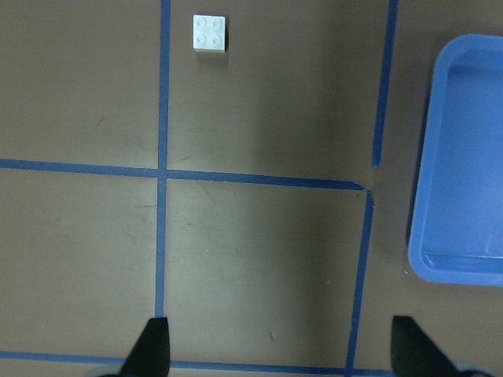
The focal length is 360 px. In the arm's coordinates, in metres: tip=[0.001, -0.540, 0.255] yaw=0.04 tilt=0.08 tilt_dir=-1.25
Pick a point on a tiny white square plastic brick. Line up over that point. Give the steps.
Tiny white square plastic brick: at (208, 27)
Spot straight below the gripper: (258, 197)
Gap right in the picture ~ -0.051 m
Gap up in the picture ~ 0.182 m
Picture right, in the arm's axes = (cos(yaw), sin(yaw)) = (cos(0.04), sin(0.04)) = (0.999, 0.040)
Picture up, in the arm's axes = (-sin(yaw), cos(yaw)) = (-0.040, 0.999)
Move = gap right * picture right + gap up * picture up = -0.051 * (0.999, 0.040) + 0.182 * (-0.040, 0.999) = (-0.058, 0.180) m
New position = tip + move = (0.001, -0.540) + (-0.058, 0.180) = (-0.057, -0.360) m
Length of the move = sqrt((-0.058)**2 + 0.180**2) = 0.189 m
Lined up before moving (within 0.02 m)? 0.189 >= 0.02, so no
